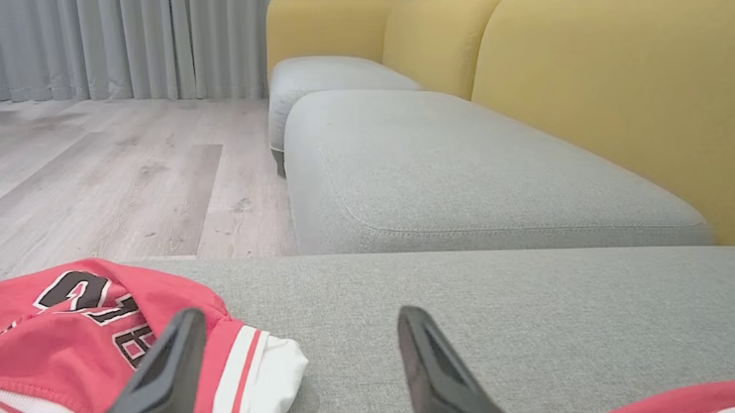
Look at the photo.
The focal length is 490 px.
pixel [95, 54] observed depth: 3.4 m
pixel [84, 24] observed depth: 3.3 m
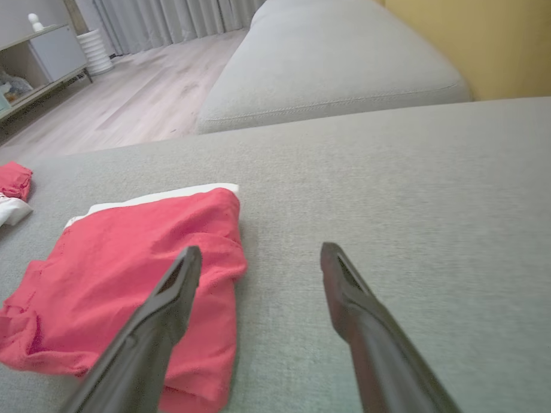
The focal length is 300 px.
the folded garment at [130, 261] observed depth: 0.2 m
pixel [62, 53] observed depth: 2.4 m
